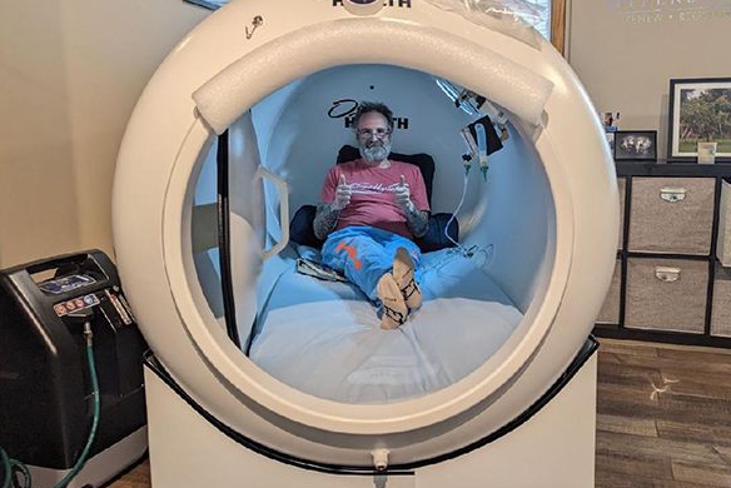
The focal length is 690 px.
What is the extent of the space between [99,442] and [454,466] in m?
0.78

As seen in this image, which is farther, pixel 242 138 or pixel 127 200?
pixel 242 138

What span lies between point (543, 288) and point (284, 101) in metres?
1.25

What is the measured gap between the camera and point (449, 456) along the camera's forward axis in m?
1.22

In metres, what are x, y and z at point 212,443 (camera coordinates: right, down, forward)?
(-0.28, 0.37, 1.26)

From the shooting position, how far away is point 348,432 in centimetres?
112

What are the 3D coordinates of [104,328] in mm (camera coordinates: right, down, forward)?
(-567, 183, 1490)

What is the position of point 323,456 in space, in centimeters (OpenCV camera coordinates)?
(-7, 38, 121)

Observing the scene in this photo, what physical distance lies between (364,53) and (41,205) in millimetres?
1022

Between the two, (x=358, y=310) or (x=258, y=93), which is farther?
(x=358, y=310)

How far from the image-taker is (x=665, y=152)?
2681mm

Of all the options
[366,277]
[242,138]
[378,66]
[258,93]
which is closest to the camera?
[258,93]

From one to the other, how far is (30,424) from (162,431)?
0.32m

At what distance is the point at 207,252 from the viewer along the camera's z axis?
54.8 inches

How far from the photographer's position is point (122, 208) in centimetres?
115

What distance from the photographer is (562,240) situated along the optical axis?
1.12 meters

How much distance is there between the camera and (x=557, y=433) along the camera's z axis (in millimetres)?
1238

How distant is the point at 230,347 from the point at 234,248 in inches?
9.8

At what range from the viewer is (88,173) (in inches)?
72.7

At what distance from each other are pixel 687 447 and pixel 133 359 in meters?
1.35

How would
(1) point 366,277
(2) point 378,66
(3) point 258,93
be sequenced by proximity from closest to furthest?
(3) point 258,93 < (1) point 366,277 < (2) point 378,66

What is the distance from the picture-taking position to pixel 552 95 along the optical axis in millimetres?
1100

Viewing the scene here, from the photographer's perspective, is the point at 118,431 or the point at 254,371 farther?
the point at 118,431
